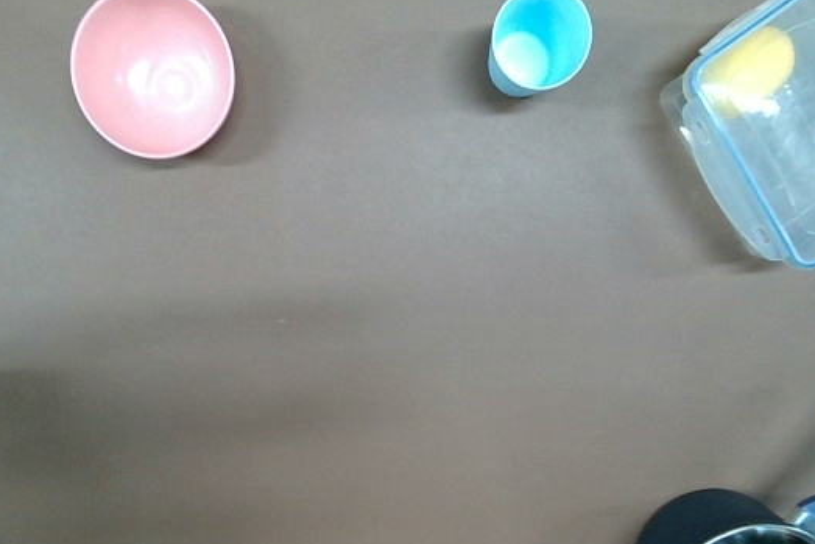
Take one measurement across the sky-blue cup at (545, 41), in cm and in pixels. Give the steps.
Real size ~ 8.2 cm
Endpoints: (493, 34), (589, 47)
Apparent size = sqrt((589 - 493)**2 + (47 - 34)**2) = 97 px
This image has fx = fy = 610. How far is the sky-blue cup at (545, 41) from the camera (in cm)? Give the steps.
Distance from the camera = focal length * real size / apparent size = 610 * 8.2 / 97 = 51.6 cm
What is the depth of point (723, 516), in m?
0.570
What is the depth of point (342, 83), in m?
0.538
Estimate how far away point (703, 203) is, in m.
0.558
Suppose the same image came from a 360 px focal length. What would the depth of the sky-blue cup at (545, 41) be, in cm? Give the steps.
Distance from the camera = focal length * real size / apparent size = 360 * 8.2 / 97 = 30.4 cm
